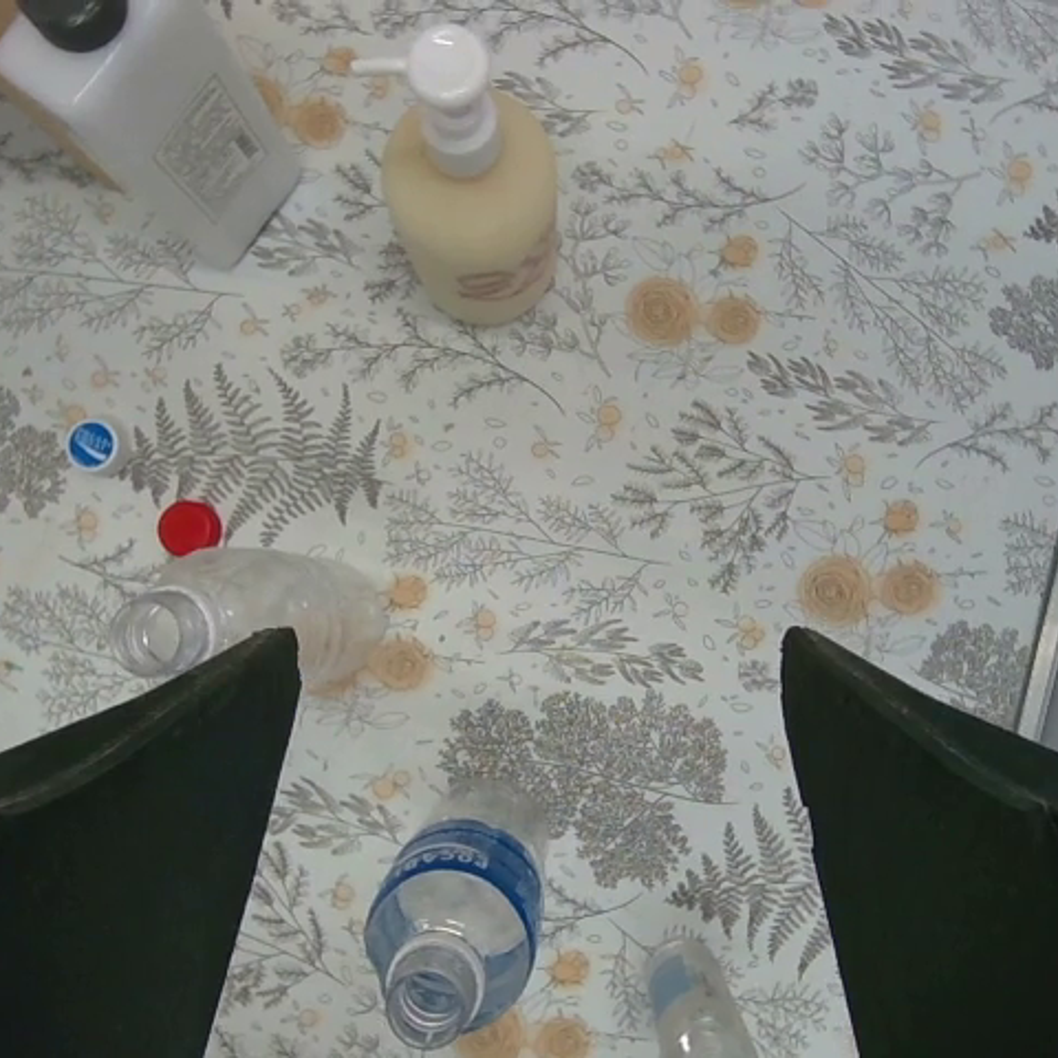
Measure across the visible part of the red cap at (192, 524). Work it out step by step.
Physical span ≈ 3.4 cm
Endpoints: (160, 534), (219, 517)
Apparent span = sqrt((219 - 160)^2 + (534 - 517)^2) = 61 px
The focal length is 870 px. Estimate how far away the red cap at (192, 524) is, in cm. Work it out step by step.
Distance from the camera = focal length * physical span / apparent span = 870 * 3.4 / 61 = 48.5 cm
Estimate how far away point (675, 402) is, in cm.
48.0
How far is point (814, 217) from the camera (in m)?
0.486
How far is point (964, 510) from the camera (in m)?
0.477
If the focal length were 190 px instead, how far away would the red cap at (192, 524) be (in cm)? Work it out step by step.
Distance from the camera = focal length * physical span / apparent span = 190 * 3.4 / 61 = 10.6 cm
